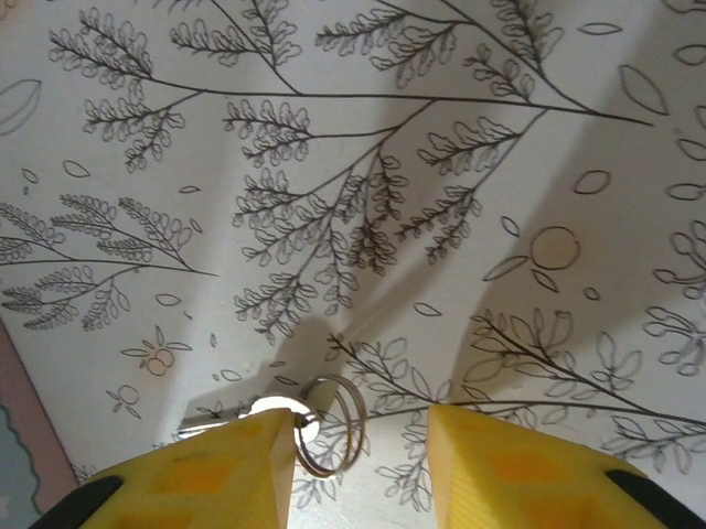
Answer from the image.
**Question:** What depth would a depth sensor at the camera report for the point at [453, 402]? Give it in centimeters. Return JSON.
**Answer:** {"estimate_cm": 9.5}

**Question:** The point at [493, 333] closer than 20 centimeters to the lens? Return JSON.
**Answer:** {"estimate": true}

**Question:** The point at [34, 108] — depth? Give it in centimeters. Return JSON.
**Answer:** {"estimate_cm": 9.8}

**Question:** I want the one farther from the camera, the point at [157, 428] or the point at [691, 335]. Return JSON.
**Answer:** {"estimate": "point at [157, 428]"}

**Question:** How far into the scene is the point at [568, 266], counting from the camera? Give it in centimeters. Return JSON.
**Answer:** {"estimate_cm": 8.4}

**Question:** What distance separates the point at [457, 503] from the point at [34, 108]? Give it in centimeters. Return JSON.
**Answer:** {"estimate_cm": 12.1}

